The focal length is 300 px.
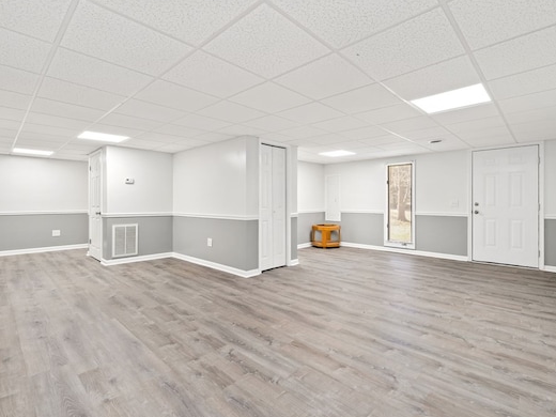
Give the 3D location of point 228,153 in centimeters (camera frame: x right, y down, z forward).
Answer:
(-87, -97, 530)

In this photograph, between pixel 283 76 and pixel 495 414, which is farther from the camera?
pixel 283 76

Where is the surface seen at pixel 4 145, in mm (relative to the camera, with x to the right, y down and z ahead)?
(-5266, -1213, 6000)

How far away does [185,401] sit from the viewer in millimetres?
1858

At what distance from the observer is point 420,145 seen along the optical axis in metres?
5.70

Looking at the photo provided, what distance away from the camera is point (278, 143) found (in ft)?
18.0

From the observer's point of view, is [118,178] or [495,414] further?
[118,178]

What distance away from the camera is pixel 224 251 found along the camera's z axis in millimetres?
5434

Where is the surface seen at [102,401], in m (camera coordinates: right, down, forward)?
(-1.07, 1.18, 1.88)

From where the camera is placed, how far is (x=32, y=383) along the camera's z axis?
6.84 ft

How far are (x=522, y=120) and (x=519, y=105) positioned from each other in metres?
0.81

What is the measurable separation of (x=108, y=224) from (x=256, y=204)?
3.05 meters

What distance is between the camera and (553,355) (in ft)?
7.52

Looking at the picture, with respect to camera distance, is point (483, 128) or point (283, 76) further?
point (483, 128)

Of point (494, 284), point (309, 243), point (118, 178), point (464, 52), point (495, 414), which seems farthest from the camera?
point (309, 243)

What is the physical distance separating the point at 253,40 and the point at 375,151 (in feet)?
16.1

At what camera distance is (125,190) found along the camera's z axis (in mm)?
6176

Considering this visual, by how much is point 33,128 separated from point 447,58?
5414 millimetres

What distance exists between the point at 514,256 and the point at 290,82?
18.1ft

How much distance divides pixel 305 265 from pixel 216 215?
1948 millimetres

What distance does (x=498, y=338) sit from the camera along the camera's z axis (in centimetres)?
260

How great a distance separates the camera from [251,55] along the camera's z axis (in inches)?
87.7

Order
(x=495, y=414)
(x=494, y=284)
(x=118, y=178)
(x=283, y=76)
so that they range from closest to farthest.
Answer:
(x=495, y=414) < (x=283, y=76) < (x=494, y=284) < (x=118, y=178)
